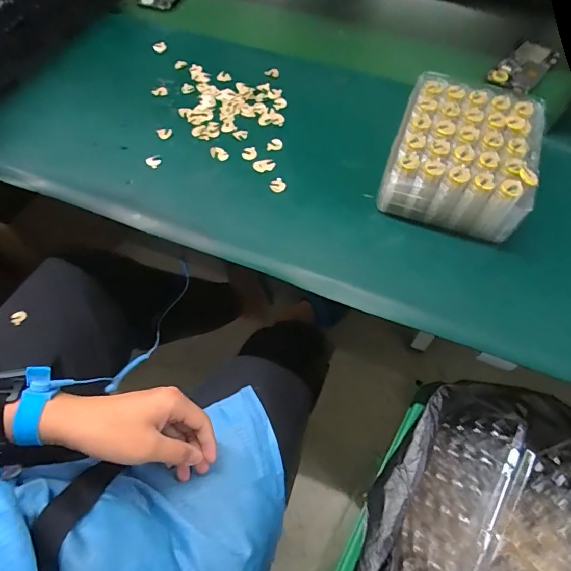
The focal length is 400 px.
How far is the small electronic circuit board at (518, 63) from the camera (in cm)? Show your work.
Edge pixels: (485, 79), (559, 54)
True size ~ 11.5 cm
Size in pixels = sqrt((559 - 485)**2 + (79 - 54)**2) = 78 px
Distance from the camera = focal length * true size / size in pixels = 400 * 11.5 / 78 = 59.0 cm
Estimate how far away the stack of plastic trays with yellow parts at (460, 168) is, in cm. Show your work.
Edge pixels: (392, 143), (539, 184)
True size ~ 17.5 cm
Size in pixels = sqrt((539 - 392)**2 + (184 - 143)**2) = 153 px
Distance from the camera = focal length * true size / size in pixels = 400 * 17.5 / 153 = 45.8 cm
